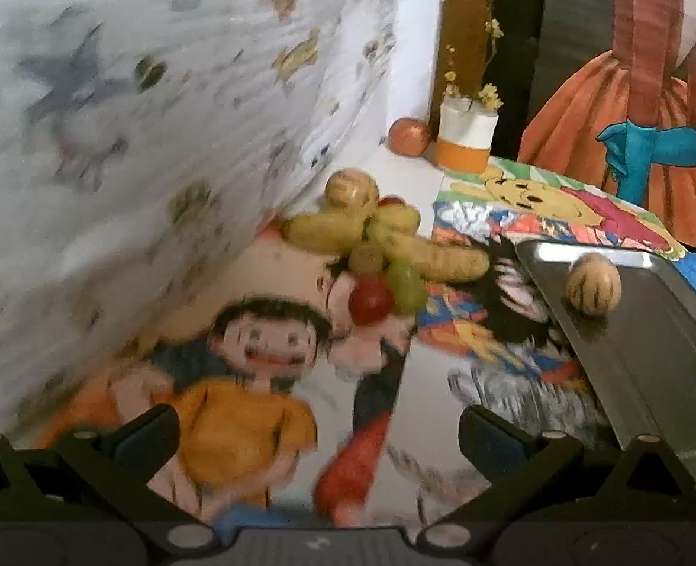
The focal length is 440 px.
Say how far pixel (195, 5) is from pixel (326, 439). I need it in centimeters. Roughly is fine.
Approximately 22 centimeters.

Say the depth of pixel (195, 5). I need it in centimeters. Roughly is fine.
Roughly 16 centimeters from the viewpoint.

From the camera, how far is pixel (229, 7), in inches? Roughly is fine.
I'd say 7 inches.

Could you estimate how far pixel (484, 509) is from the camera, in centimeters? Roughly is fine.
Its depth is about 7 centimeters.

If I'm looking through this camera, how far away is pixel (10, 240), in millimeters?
Close to 118 millimeters.

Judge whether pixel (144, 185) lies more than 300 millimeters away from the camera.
nope

